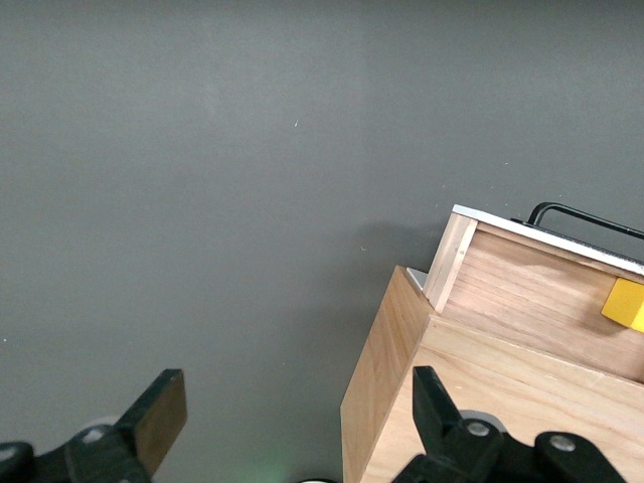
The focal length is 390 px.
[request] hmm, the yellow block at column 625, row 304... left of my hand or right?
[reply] right
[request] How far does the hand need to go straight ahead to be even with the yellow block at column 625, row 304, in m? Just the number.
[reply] 0.271
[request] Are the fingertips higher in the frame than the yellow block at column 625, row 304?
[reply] no
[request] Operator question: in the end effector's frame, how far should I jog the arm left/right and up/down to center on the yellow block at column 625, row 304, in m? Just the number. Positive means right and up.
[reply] (0.349, -0.028)
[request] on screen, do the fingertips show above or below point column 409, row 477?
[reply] above
